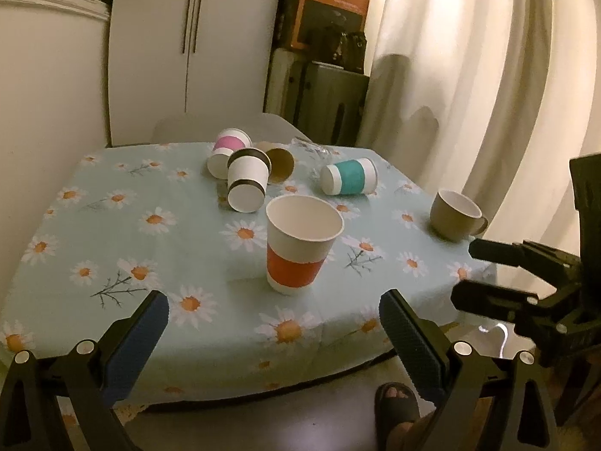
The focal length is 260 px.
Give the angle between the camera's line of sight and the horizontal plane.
35°
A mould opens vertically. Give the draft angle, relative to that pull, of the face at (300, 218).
87°
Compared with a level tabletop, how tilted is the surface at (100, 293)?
0°
